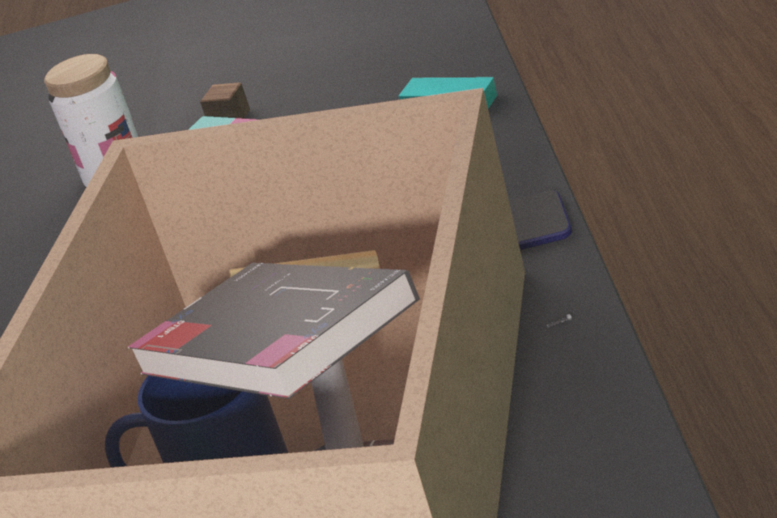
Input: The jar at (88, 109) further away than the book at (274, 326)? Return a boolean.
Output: True
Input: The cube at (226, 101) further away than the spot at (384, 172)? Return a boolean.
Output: True
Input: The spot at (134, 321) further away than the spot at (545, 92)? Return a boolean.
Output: False
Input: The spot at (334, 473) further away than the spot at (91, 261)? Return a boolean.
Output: False
